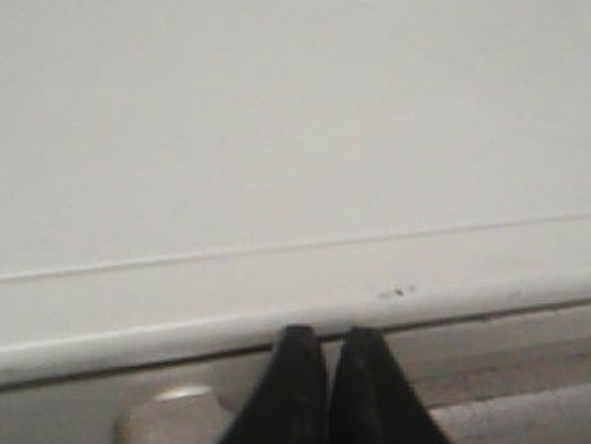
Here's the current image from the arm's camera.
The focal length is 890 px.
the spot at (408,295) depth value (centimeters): 14
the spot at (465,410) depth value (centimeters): 14
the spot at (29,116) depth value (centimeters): 16
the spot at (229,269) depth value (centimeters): 13
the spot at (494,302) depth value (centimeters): 14
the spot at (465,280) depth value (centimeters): 14
